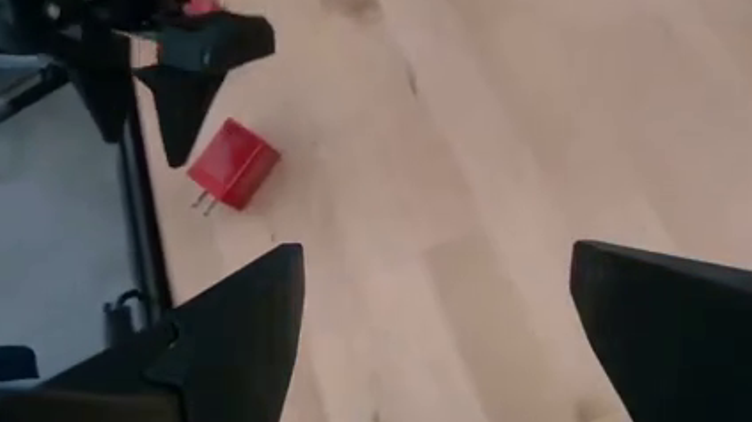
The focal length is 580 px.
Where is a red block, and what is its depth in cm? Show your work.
Position in the image: (229, 171)
Opposite edges: (211, 196), (255, 135)
Apparent size = sqrt((255 - 211)**2 + (196 - 135)**2) = 75 px
Real size ~ 5.5 cm
Depth = focal length * real size / apparent size = 580 * 5.5 / 75 = 42.5 cm
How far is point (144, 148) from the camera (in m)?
0.502
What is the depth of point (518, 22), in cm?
42.0
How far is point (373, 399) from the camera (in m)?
0.359
